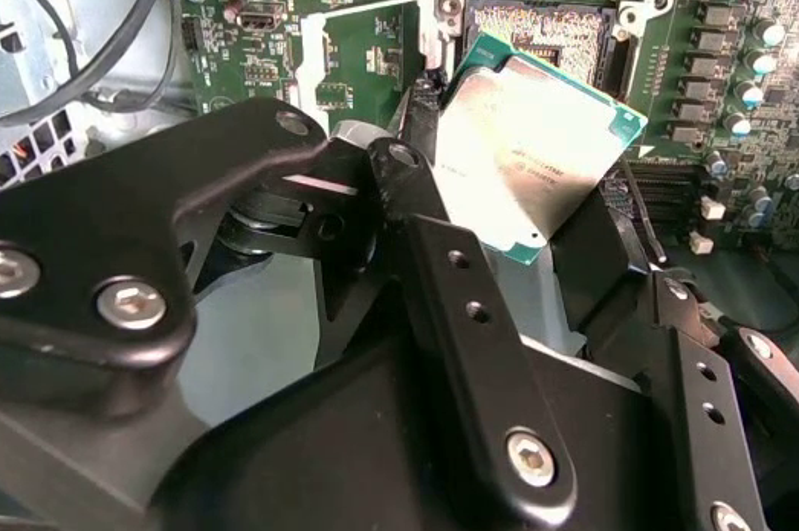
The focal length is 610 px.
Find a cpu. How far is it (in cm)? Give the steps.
Location: (538, 148)
Endpoints: (438, 113), (588, 192)
Apparent size = √((588 - 438)² + (192 - 113)²) = 170 px
Physical size ≈ 4.1 cm
Depth = focal length × physical size / apparent size = 610 × 4.1 / 170 = 14.7 cm
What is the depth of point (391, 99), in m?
0.260
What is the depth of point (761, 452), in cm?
9.8
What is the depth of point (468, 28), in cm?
23.9
